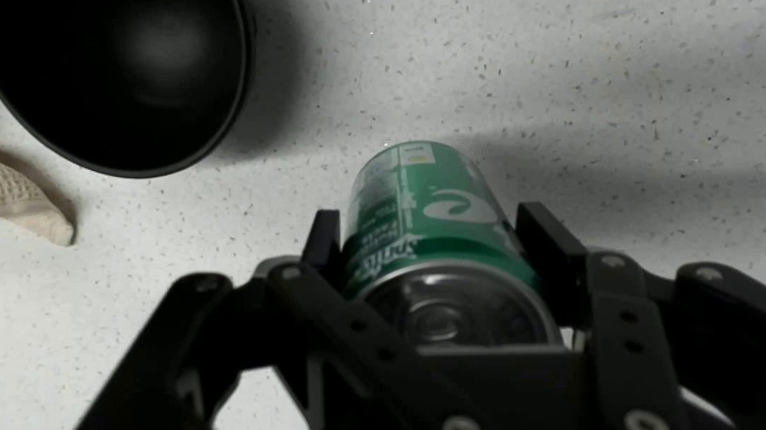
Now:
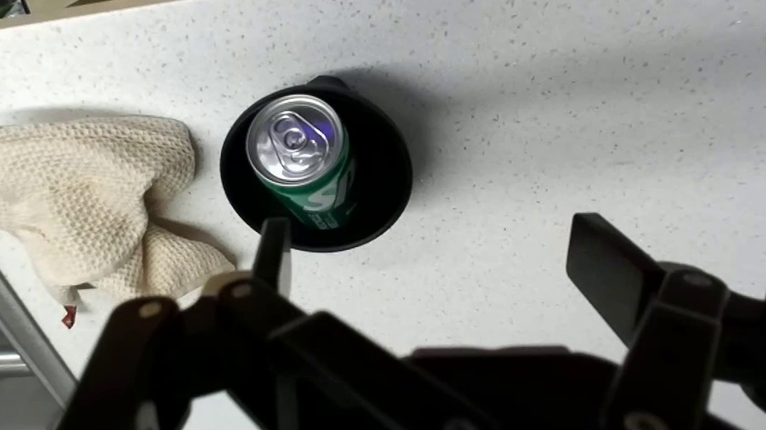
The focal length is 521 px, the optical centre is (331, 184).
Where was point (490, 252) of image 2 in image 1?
hidden
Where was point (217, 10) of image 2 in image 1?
out of view
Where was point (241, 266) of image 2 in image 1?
[80, 219]
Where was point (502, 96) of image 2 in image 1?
out of view
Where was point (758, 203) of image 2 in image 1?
out of view
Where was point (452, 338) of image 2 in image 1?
hidden
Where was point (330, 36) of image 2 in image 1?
out of view
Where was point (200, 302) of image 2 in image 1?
on the gripper
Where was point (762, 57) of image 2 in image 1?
out of view
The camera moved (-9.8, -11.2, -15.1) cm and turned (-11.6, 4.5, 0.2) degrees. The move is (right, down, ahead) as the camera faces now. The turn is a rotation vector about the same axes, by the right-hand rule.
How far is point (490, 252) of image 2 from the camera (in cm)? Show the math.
In image 1: hidden, so can't triangulate
Depth by eye ≈ 43.1 cm
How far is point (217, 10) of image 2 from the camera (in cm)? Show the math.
In image 1: out of view, so can't triangulate
Depth by eye ≈ 32.9 cm
